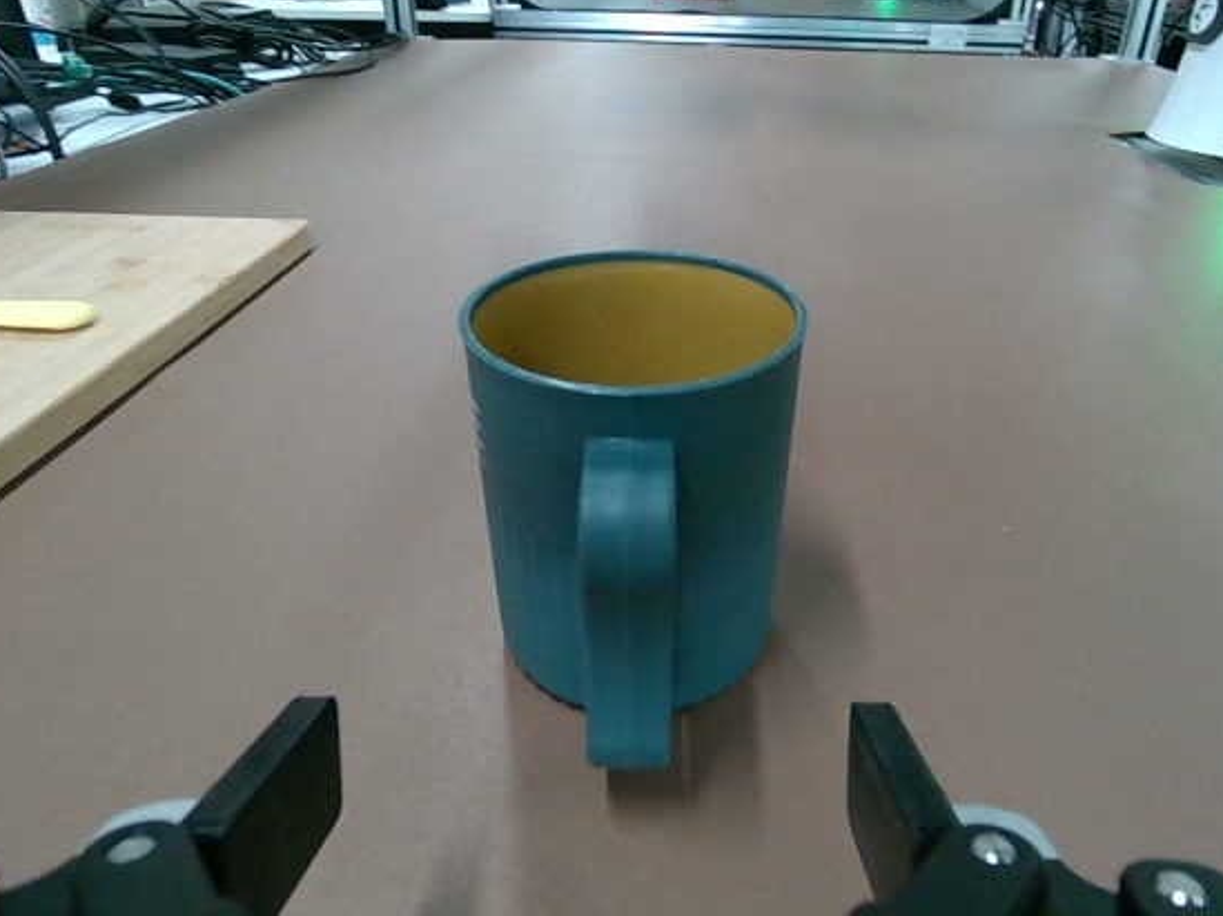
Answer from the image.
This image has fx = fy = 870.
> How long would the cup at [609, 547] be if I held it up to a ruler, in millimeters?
120 millimeters.
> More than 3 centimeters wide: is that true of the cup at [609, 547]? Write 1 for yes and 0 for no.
1
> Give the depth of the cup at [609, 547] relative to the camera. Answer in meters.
0.157 meters.
